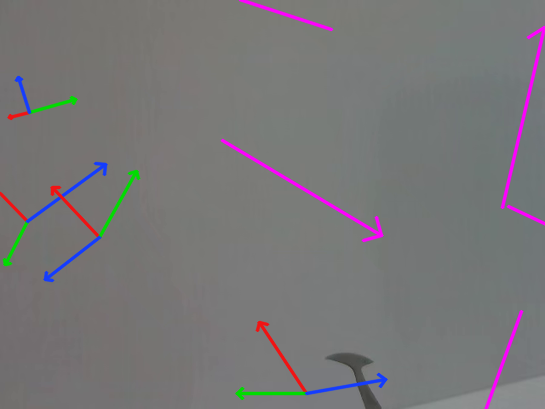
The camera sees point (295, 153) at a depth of 48 centimetres.
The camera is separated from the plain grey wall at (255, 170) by 47 centimetres.
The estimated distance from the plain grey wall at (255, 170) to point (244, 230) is 5 centimetres.
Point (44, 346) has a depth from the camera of 42 centimetres.
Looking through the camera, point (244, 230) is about 47 centimetres away.
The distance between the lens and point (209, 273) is 46 centimetres.
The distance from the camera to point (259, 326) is 48 centimetres.
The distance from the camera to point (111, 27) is 42 centimetres.
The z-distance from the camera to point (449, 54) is 53 centimetres.
